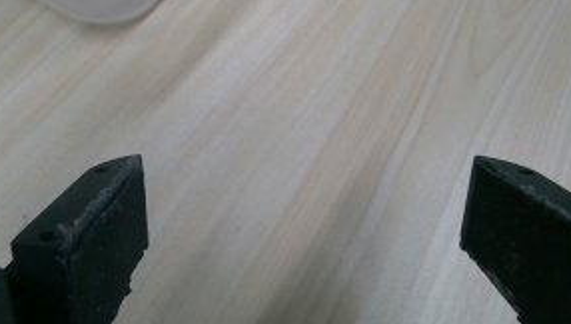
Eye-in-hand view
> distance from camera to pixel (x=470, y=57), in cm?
Roughly 18.0 cm.
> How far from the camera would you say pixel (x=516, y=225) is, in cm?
Roughly 7.9 cm.
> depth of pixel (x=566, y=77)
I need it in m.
Roughly 0.183 m.
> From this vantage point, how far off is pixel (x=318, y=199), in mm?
Roughly 144 mm.
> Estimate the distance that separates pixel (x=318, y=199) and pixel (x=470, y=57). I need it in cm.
Roughly 9.2 cm.
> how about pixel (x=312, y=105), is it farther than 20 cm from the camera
No.
